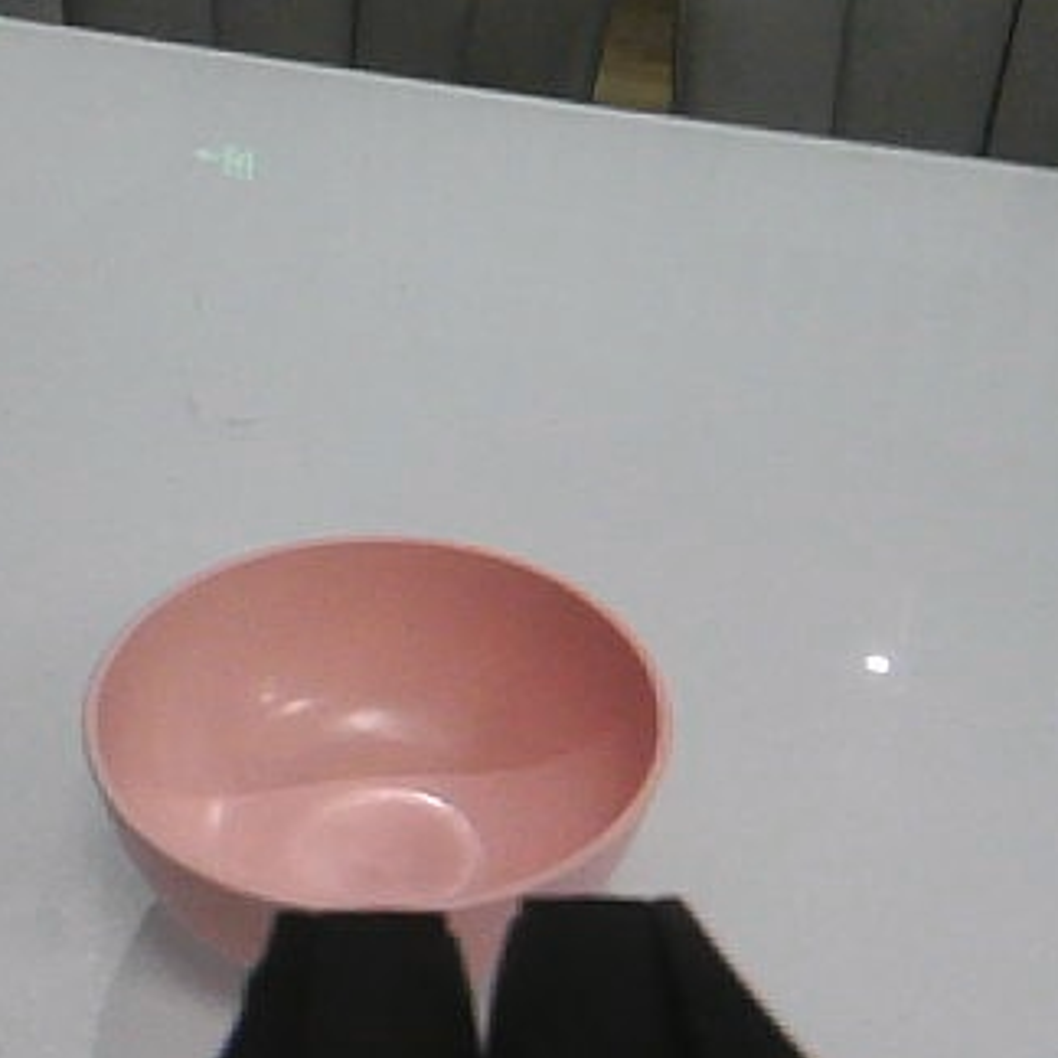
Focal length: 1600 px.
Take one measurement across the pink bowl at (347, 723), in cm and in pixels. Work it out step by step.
Physical size ≈ 12.9 cm
Opposite edges: (85, 744), (662, 760)
Size in the image = sqrt((662 - 85)^2 + (760 - 744)^2) = 577 px
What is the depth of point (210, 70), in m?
0.899
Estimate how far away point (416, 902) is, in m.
0.376
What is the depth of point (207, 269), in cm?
68.8
